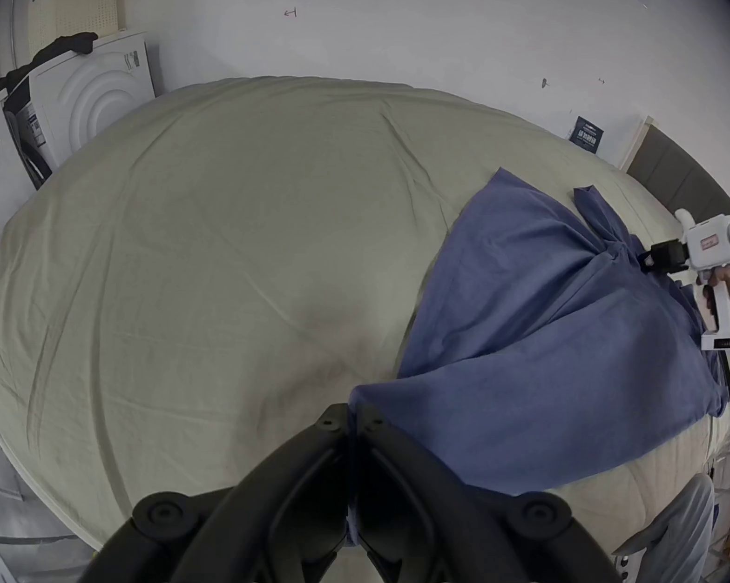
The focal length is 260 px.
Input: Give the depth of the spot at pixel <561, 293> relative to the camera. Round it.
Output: 20 cm
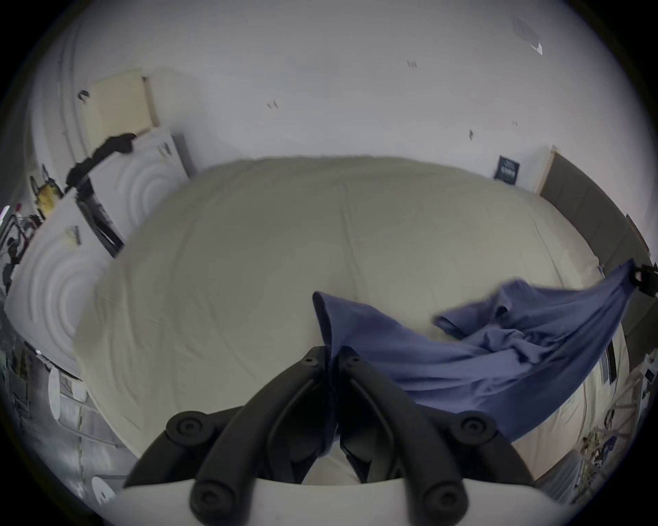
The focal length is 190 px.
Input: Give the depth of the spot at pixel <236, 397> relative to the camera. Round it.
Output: 22 cm
